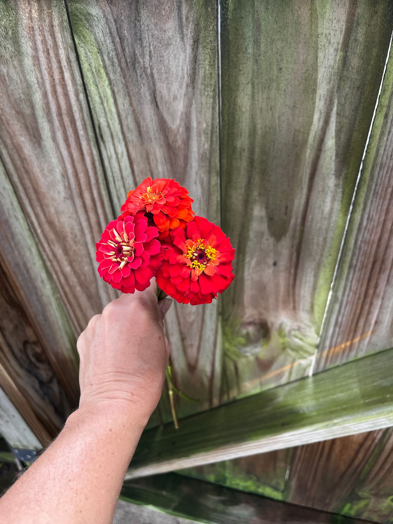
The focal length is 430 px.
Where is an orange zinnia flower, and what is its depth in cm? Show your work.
Pixel: (196, 262)
Edge pixels: (183, 302), (211, 222)
Span in the image = √((211 − 183)² + (302 − 222)²) = 85 px
Physical span ≈ 7.4 cm
Depth = focal length × physical span / span in the image = 430 × 7.4 / 85 = 37.4 cm
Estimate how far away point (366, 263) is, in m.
0.502
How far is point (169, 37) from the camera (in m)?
0.428
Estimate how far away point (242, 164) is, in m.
0.488
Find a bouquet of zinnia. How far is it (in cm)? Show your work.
Pixel: (165, 248)
Edge pixels: (123, 204), (213, 296)
Span in the image = √((213 − 123)² + (296 − 204)²) = 129 px
Physical span ≈ 11.3 cm
Depth = focal length × physical span / span in the image = 430 × 11.3 / 129 = 37.7 cm
